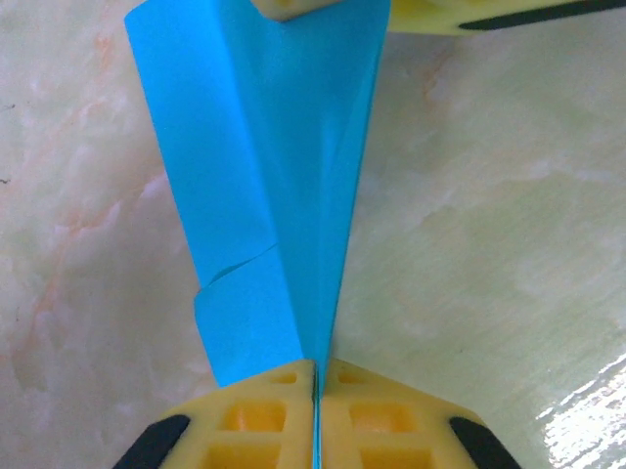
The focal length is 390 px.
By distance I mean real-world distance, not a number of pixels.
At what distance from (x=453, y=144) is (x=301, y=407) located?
0.246ft

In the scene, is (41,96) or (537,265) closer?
(537,265)

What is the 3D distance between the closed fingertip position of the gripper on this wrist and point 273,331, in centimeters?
1.9

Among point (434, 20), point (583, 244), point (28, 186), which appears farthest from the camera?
point (28, 186)

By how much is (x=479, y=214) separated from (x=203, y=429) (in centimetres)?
7.9

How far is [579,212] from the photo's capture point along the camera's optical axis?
91mm

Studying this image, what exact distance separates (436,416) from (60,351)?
0.132m

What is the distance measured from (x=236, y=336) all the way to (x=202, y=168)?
0.173ft

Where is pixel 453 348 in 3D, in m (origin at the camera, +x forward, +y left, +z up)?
(0.097, -0.036, -0.029)

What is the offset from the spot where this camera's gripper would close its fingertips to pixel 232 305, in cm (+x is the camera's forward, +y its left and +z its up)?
(1.9, 2.5, 0.9)

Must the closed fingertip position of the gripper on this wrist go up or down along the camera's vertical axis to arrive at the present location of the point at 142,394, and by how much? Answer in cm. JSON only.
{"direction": "down", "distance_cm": 2.2}

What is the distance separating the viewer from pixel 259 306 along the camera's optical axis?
0.366 feet

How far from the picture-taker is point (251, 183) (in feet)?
0.376

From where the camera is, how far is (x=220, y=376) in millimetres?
115

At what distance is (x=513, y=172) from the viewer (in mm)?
96

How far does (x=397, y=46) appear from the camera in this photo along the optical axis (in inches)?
4.22

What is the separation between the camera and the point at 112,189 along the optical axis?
13.3 cm

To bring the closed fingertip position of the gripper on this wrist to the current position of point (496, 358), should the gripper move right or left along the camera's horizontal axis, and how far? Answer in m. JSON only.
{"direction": "right", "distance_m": 0.044}

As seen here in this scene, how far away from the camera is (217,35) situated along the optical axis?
0.118 meters

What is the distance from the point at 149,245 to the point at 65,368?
0.180ft

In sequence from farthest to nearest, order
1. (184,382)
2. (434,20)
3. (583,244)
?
(184,382)
(583,244)
(434,20)

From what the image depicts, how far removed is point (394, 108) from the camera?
0.348ft

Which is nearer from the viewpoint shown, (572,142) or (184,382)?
(572,142)

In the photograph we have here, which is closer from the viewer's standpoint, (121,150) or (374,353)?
(374,353)

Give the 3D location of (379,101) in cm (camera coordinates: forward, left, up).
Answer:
(10.8, -1.9, 3.7)

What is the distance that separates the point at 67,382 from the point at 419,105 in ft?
0.482

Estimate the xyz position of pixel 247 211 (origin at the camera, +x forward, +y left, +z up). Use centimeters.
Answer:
(11.5, 1.9, 0.7)
